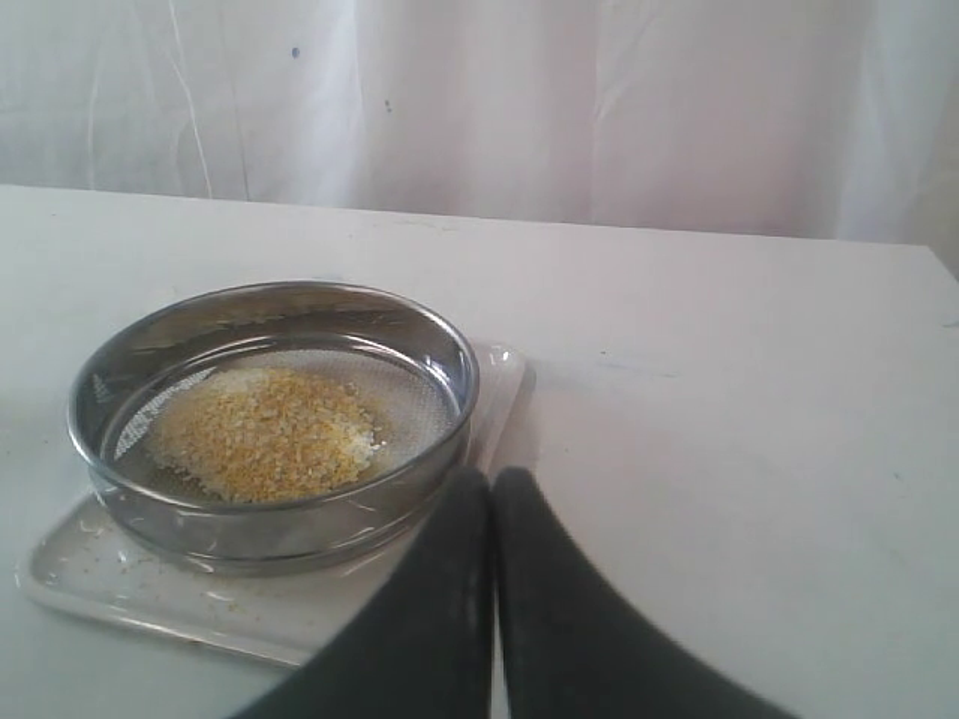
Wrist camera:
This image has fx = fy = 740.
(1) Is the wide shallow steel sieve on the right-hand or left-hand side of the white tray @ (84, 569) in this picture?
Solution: Right
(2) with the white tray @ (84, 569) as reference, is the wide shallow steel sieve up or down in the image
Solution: Up
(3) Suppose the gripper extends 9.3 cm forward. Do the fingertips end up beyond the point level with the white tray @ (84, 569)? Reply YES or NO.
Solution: NO
